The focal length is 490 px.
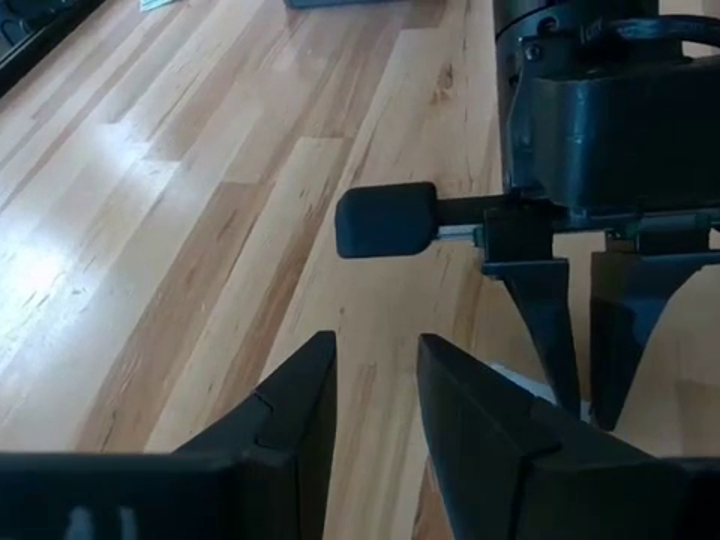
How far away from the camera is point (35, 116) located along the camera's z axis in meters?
0.452

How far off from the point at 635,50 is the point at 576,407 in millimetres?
132

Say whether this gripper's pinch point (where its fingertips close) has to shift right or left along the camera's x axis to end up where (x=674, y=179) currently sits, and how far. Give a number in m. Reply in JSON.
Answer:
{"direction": "right", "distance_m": 0.078}

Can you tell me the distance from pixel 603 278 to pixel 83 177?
0.371 m

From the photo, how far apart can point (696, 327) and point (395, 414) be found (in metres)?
0.139

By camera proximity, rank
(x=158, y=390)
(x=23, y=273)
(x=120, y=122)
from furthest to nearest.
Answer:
(x=120, y=122) > (x=23, y=273) > (x=158, y=390)

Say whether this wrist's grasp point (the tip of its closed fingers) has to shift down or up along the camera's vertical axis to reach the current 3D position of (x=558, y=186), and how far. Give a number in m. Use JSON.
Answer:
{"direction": "up", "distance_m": 0.044}

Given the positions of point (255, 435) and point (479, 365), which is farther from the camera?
point (479, 365)

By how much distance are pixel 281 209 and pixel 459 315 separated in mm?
137

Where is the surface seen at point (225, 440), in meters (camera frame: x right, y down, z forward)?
(-0.017, 0.021, 0.059)

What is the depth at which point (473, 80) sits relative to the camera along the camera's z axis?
36.0cm

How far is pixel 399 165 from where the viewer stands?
31.9cm

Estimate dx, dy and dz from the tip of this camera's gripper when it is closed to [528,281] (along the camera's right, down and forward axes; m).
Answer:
(0.058, -0.016, 0.076)

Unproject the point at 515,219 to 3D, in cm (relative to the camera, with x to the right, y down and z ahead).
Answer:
(5.8, -1.9, 18.4)

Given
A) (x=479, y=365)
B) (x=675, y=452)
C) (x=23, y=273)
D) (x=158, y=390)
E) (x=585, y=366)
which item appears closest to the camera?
(x=479, y=365)

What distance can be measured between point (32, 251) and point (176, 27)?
1.012 feet

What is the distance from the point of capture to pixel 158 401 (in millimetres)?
244

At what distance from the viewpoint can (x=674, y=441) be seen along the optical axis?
0.635ft

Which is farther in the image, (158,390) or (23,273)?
(23,273)

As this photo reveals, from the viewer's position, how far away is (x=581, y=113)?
0.422 ft

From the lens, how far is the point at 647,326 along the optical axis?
0.597 feet

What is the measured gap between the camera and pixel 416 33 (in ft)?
1.361

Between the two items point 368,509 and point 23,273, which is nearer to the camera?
point 368,509

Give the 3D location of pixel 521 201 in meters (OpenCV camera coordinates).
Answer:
(0.061, -0.026, 0.187)

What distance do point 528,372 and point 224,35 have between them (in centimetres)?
43.9

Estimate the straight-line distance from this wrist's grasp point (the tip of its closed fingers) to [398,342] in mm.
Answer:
132

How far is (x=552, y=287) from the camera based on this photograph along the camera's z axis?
0.185 metres
